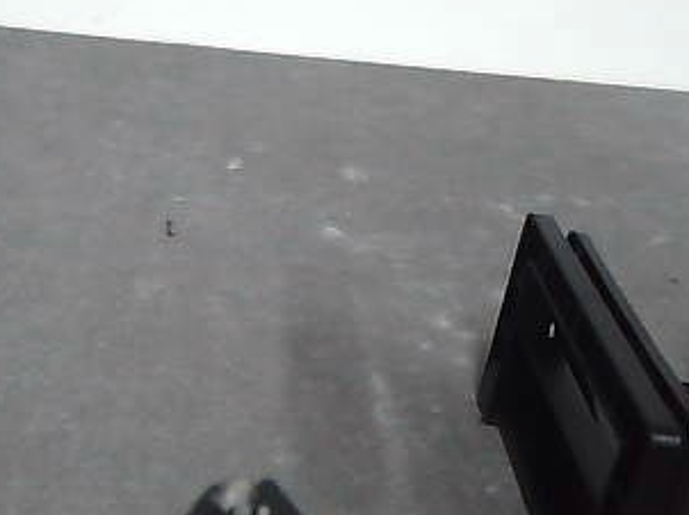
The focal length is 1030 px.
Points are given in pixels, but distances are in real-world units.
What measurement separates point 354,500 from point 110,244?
6.99 inches

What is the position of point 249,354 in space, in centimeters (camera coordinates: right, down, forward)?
(-3.5, 3.6, 38.6)

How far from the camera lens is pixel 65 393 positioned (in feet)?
1.141

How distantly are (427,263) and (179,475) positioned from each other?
0.612 feet

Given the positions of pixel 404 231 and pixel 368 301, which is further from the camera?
pixel 404 231

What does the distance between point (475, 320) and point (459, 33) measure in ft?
1.056

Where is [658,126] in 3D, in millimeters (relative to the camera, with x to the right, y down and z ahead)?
(195, -82, 675)

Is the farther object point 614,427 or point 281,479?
point 281,479

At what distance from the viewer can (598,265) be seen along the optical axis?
31.7 cm

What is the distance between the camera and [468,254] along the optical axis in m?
0.486

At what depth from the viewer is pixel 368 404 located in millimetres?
370

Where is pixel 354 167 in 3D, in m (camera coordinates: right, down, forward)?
(0.005, -0.048, 0.553)

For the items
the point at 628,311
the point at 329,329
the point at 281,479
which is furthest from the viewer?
the point at 329,329

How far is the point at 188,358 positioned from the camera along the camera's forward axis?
14.84 inches

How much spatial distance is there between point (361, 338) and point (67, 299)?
117mm

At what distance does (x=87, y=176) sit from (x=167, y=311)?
0.416ft

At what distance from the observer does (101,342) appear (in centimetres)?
37.7

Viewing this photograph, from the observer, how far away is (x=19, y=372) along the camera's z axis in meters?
0.354

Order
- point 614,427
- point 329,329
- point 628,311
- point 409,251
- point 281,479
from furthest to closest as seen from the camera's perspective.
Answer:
point 409,251 → point 329,329 → point 281,479 → point 628,311 → point 614,427

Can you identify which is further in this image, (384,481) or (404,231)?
(404,231)

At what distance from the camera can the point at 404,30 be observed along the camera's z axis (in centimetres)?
69.9

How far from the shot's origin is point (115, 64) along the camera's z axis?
645mm

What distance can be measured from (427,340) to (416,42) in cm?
33.9
